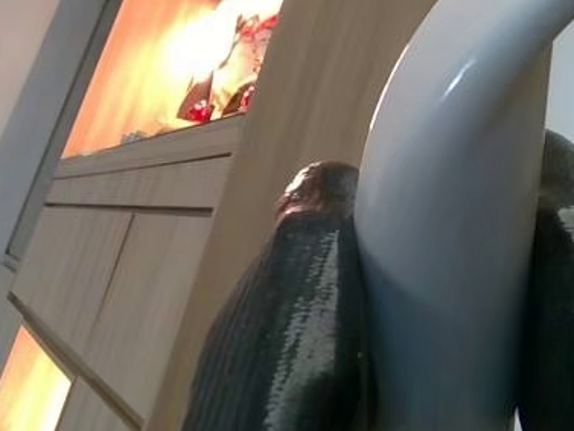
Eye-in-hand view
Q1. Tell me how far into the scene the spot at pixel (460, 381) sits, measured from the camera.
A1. roughly 7.1 centimeters

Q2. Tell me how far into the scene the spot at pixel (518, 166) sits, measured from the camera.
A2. roughly 6.2 centimeters

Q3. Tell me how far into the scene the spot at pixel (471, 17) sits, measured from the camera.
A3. roughly 6.0 centimeters

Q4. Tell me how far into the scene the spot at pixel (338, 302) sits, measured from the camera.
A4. roughly 6.2 centimeters

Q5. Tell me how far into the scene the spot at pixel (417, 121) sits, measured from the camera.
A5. roughly 6.2 centimeters

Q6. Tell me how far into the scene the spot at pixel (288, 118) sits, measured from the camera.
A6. roughly 85.0 centimeters

